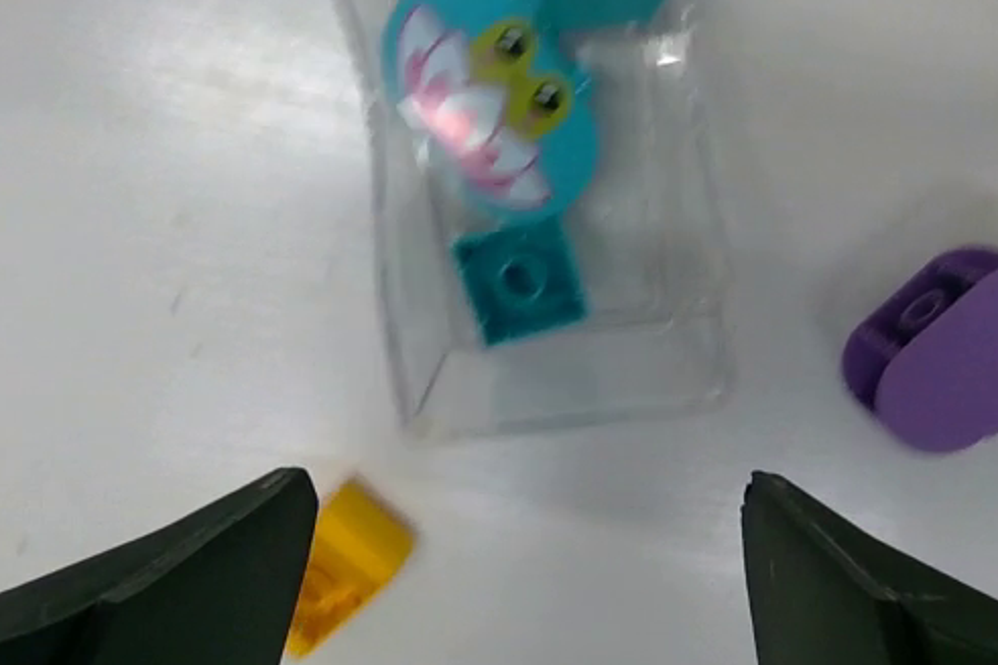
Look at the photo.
Operator: For someone opposite the camera, to bring the yellow plastic brick located at <364, 541> closer to the pale teal oval lego located at <517, 175>, should I say move it to your right or left?
Robot: left
Operator: If you convert top-origin pixel y to y-up coordinates using y' = height - y, which has the larger y', the pale teal oval lego located at <517, 175> or the yellow plastic brick located at <364, 541>?
Robot: the pale teal oval lego
Operator: Treating the image as a 2D array with row 0 at the bottom, is the yellow plastic brick located at <364, 541> in a higher-numbered row than the pale teal oval lego located at <517, 175>?
Robot: no
Operator: To drag a cursor across this photo from the yellow plastic brick located at <364, 541> to the pale teal oval lego located at <517, 175>, which way would you move the mouse, left or right?
Robot: right
